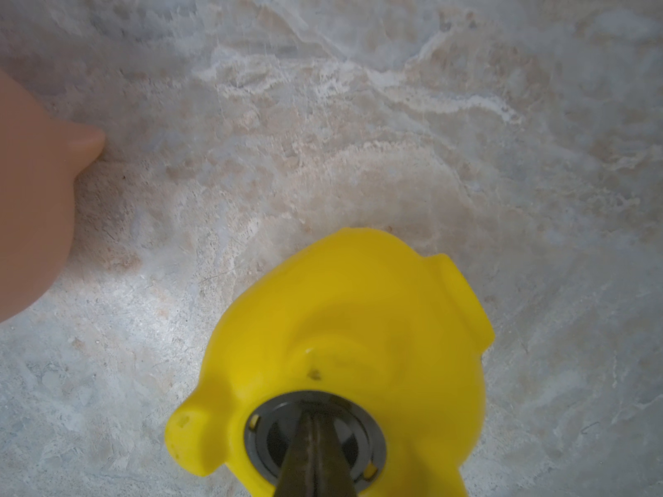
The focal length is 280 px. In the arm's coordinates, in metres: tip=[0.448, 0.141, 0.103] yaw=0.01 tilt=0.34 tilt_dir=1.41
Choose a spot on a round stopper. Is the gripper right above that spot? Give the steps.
Round stopper: pixel (267, 438)
Going straight down, the gripper lands at: (305, 325)
Offset right in the picture ≈ -0.015 m
Offset up in the picture ≈ -0.004 m
Picture right, in the arm's axes = (cos(yaw), sin(yaw)) = (cos(0.01), sin(0.01)) = (1.000, 0.010)
Picture up, in the arm's axes = (-sin(yaw), cos(yaw)) = (-0.010, 1.000)
Move = offset right × picture right + offset up × picture up = -0.015 × (1.000, 0.010) + (-0.004) × (-0.010, 1.000) = (-0.015, -0.004) m
Goal = tip + move = (0.448, 0.141) + (-0.015, -0.004) = (0.433, 0.137) m
Length of the move = √((-0.015)² + (-0.004)²) = 0.016 m
Lined up (within 0.02 m)? 0.016 < 0.02, so yes
